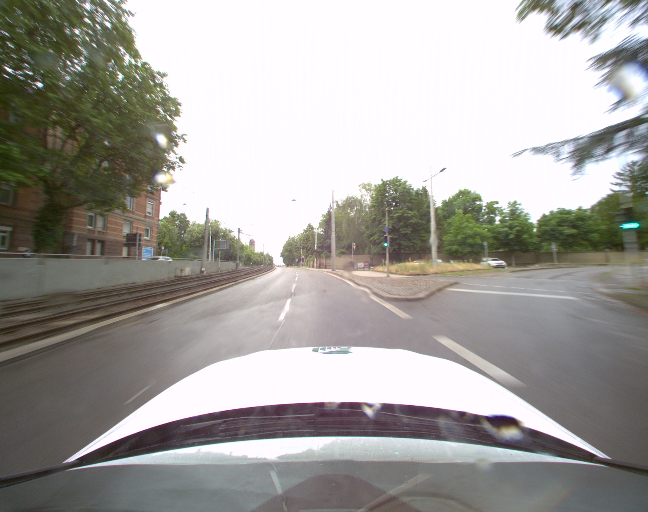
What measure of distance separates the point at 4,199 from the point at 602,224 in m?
71.0

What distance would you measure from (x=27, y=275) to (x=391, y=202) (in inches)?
1531

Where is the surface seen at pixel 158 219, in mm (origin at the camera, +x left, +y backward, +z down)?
(25876, -36820, -5182)

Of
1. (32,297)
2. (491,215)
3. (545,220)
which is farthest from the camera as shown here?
(491,215)

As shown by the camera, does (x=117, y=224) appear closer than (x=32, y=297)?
No

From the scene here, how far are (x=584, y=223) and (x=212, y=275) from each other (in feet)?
156

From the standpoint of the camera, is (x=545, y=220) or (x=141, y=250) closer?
(x=141, y=250)

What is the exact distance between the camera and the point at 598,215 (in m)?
38.2

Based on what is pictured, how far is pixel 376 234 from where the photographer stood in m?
38.7

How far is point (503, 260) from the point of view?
31.8 metres

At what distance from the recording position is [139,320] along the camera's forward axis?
617 cm

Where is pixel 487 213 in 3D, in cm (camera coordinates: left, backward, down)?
(-3921, -5997, -998)

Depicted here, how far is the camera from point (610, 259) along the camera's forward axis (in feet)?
117

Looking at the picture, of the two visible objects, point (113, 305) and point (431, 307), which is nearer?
point (431, 307)

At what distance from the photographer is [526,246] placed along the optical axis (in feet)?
114

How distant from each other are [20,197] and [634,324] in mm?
37504

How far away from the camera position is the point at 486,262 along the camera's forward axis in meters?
25.1

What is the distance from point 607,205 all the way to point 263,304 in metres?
56.2

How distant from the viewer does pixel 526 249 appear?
119ft

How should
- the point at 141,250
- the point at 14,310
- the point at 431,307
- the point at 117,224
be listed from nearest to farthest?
the point at 431,307 → the point at 14,310 → the point at 117,224 → the point at 141,250

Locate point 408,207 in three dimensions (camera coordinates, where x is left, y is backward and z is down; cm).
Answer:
(-1249, -3769, -724)

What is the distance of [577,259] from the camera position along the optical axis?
36.9 m

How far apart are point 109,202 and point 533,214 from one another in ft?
163
